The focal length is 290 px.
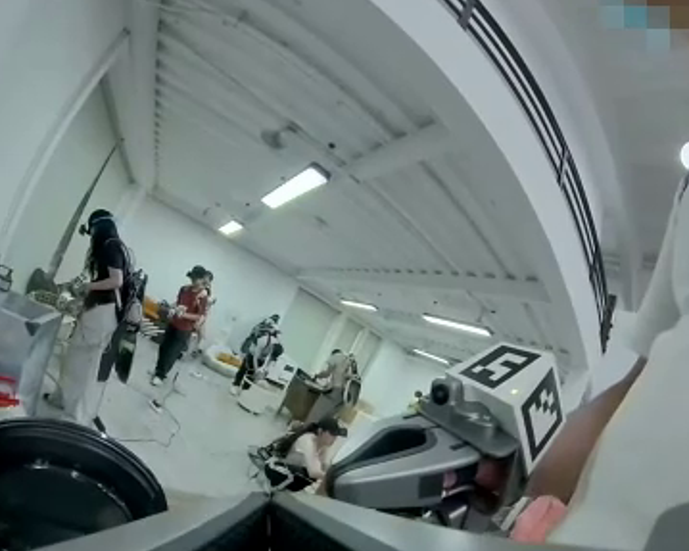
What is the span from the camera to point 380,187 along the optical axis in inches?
111.06

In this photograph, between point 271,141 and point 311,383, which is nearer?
point 271,141

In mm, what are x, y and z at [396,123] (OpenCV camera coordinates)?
(380, -1044, 2051)

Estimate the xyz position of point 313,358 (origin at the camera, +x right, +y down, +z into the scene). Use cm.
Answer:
(-48.4, 136.1, 471.3)

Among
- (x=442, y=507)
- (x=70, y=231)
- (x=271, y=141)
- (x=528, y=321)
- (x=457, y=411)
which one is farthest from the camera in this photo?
(x=528, y=321)

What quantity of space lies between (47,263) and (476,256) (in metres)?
4.623

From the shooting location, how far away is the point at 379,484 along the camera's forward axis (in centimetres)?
15.0

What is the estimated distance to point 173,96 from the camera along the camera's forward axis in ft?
7.978

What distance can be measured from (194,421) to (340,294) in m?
3.065

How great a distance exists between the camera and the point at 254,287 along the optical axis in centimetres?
464.5

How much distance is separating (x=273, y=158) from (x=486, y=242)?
7.243 feet

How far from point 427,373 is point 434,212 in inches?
124.74

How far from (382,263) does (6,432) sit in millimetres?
4181

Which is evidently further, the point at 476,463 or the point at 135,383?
the point at 135,383

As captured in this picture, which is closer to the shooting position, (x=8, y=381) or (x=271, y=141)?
(x=8, y=381)

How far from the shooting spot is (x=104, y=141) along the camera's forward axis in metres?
2.477

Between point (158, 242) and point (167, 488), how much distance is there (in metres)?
4.048

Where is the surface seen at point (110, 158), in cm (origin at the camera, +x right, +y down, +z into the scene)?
(-266.2, -162.2, 283.6)

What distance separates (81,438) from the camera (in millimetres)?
301

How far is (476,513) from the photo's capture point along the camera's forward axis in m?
0.170

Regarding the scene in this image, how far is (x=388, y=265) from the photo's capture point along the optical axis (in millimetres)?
4191

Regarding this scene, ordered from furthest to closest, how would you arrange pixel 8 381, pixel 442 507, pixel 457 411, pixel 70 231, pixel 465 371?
pixel 70 231 → pixel 8 381 → pixel 465 371 → pixel 457 411 → pixel 442 507

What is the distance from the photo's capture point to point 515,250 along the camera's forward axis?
274.4 cm
